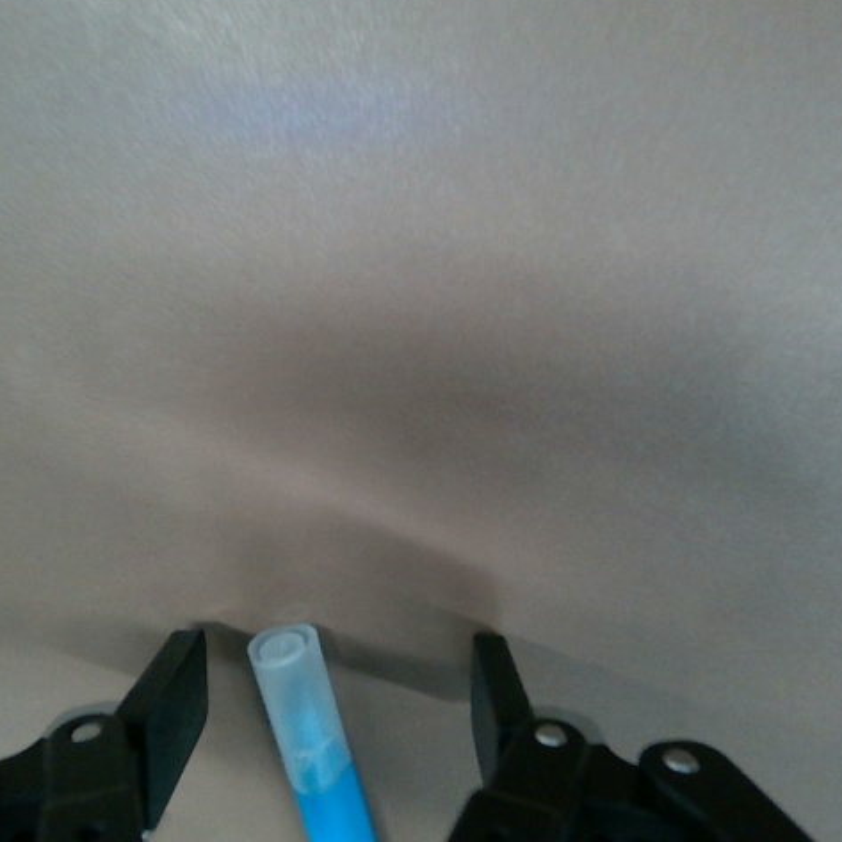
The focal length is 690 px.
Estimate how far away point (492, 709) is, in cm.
12.4
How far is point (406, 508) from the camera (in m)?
0.140
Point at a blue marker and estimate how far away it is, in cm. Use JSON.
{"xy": [314, 744], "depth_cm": 14.9}
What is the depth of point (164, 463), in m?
0.140
